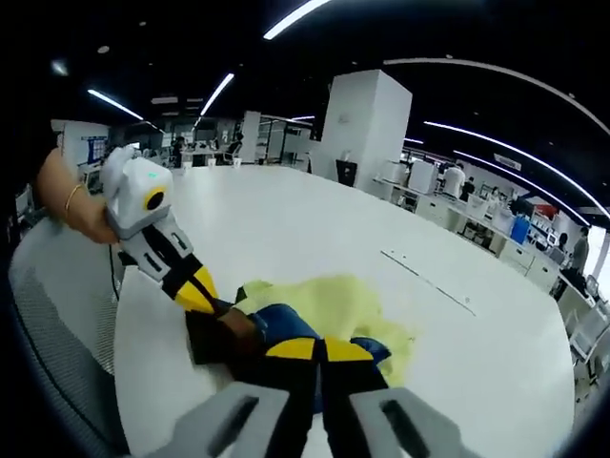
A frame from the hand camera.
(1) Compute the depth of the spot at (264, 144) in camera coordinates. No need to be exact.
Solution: 600 centimeters
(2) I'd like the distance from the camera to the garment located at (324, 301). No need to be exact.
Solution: 20 centimeters
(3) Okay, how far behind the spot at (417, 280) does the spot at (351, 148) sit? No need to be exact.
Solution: 237 centimeters
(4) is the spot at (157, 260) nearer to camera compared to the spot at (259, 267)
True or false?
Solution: true
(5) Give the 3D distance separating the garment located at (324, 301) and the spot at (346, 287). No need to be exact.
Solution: 3 centimeters
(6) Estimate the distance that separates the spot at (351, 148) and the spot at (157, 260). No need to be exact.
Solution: 307 centimeters
